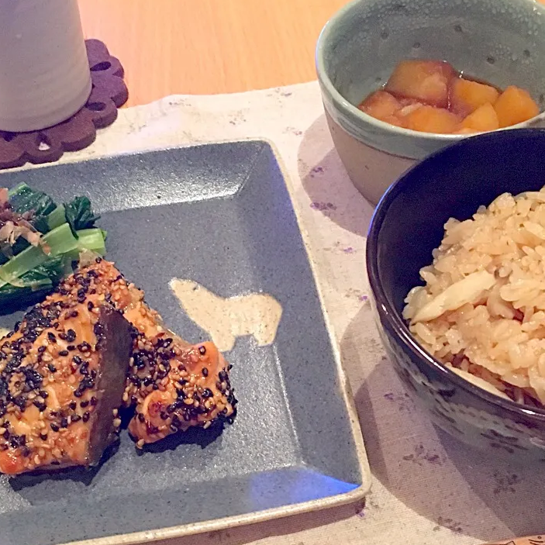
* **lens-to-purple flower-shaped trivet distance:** 49.2 centimetres
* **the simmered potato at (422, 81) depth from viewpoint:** 45.5 centimetres
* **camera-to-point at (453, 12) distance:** 45.3 centimetres
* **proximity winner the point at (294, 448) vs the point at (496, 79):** the point at (294, 448)
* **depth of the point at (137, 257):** 45.1 centimetres
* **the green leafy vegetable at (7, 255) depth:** 43.7 centimetres
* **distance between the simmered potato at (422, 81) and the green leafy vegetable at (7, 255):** 19.3 centimetres
